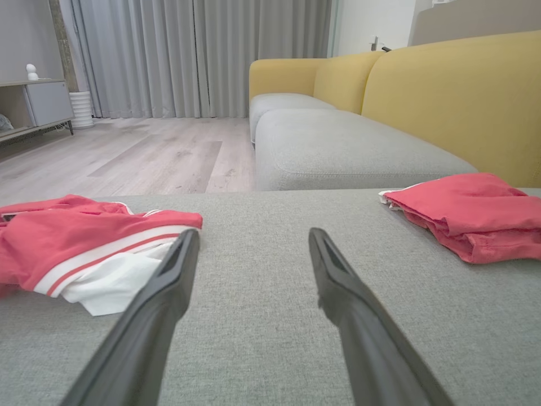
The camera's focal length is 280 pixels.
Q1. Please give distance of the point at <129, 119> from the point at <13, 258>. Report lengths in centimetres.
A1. Around 367.3 cm

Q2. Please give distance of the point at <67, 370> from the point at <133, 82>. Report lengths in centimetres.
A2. Around 390.9 cm

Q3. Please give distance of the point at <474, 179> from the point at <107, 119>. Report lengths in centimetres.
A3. Around 386.7 cm

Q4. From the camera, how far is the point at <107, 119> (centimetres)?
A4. Around 331.5 cm

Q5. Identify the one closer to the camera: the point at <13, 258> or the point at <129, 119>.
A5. The point at <13, 258>

